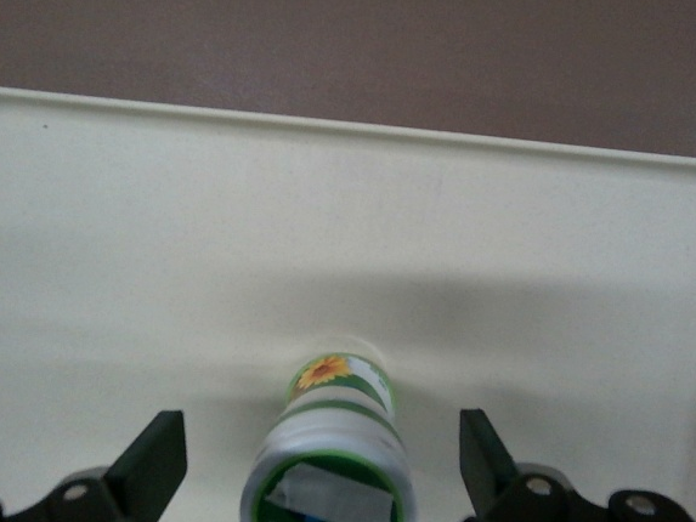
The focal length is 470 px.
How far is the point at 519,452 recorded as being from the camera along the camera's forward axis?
228 millimetres

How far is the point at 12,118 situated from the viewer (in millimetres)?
216

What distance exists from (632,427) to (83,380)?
26.8cm

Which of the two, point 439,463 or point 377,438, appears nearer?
point 377,438

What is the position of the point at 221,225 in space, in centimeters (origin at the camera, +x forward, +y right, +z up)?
(21.9, -5.9, 1.7)

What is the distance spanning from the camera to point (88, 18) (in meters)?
0.212

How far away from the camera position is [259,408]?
0.229 meters

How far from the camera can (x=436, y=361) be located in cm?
22.4

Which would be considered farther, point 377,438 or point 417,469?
point 417,469

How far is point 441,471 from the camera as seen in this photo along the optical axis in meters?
0.230

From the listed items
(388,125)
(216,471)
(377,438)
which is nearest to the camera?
(377,438)

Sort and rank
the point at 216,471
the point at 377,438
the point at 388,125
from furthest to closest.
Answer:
the point at 216,471 > the point at 388,125 > the point at 377,438

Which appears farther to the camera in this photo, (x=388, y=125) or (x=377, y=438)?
(x=388, y=125)

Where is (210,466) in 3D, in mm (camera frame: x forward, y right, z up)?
(233, -68, -102)

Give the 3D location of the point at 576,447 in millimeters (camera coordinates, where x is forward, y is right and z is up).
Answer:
(227, 112, -91)

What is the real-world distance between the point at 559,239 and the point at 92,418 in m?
0.241

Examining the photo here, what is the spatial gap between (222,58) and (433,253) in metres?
0.132

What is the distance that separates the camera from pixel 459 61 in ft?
0.686

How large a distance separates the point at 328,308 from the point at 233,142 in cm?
8.9

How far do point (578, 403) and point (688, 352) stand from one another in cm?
5.7

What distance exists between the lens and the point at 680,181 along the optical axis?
8.26 inches

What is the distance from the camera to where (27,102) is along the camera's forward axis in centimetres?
21.4

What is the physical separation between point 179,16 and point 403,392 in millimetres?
204
